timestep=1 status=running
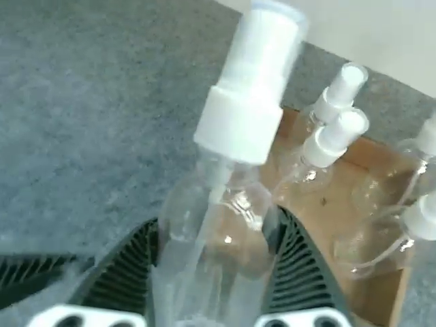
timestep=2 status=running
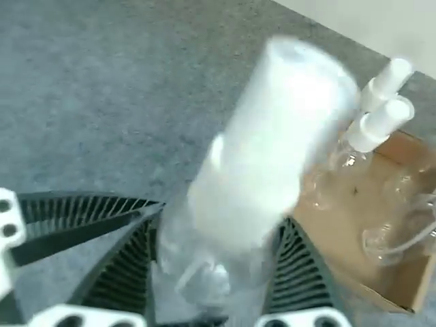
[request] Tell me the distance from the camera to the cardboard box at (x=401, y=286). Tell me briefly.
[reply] The camera is 25.7 cm from the cardboard box at (x=401, y=286).
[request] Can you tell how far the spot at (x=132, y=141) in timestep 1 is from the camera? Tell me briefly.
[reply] About 32.8 cm from the camera.
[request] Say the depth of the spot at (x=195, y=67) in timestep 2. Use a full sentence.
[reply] The camera is 39.0 cm from the spot at (x=195, y=67) in timestep 2.
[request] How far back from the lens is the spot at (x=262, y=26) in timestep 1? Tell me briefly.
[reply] About 8.6 cm from the camera.
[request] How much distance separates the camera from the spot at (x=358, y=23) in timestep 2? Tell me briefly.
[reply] The spot at (x=358, y=23) in timestep 2 sits about 39.2 cm away.
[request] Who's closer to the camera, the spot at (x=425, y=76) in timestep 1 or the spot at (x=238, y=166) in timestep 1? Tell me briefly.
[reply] The spot at (x=238, y=166) in timestep 1 is nearer the lens.
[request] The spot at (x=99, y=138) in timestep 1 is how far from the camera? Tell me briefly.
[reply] Roughly 33.0 cm.
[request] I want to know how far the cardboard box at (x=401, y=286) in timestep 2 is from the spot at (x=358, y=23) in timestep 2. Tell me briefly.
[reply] They're about 31.3 cm apart.
